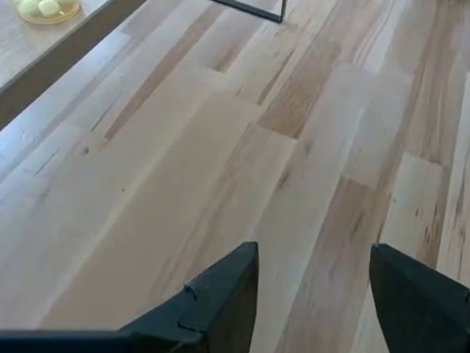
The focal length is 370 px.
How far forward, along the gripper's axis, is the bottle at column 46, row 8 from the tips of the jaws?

about 5.2 cm

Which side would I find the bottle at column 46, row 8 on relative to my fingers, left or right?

left

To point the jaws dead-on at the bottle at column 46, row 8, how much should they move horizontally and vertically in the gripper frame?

10.0 cm left; 7.6 cm up

